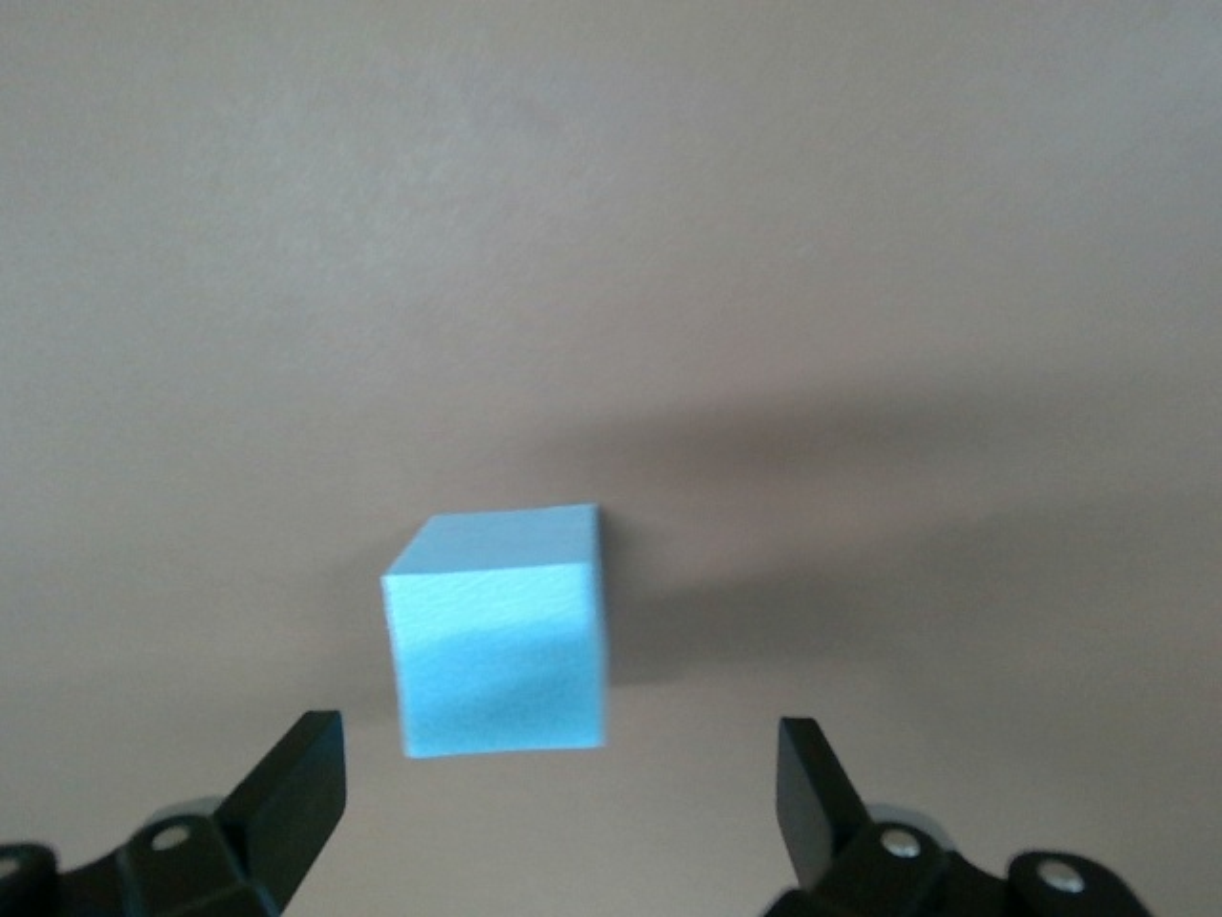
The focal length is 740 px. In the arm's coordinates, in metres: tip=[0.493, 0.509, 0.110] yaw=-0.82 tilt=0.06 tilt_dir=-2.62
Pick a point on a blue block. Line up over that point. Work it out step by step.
Blue block: at (493, 593)
Where the gripper would land: (577, 653)
Offset right in the image ≈ -0.023 m
Offset up in the image ≈ 0.017 m
Image right, in the arm's axes = (cos(yaw), sin(yaw)) = (cos(-0.82), sin(-0.82)) = (0.682, -0.731)
Image up, in the arm's axes = (-sin(yaw), cos(yaw)) = (0.731, 0.682)
Move = offset right × image right + offset up × image up = -0.023 × (0.682, -0.731) + 0.017 × (0.731, 0.682) = (-0.003, 0.028) m
Target = tip + move = (0.493, 0.509) + (-0.003, 0.028) = (0.490, 0.537) m
Distance to move = √((-0.003)² + 0.028²) = 0.028 m
Lined up before the move (within 0.02 m)? 0.028 ≥ 0.02, so no
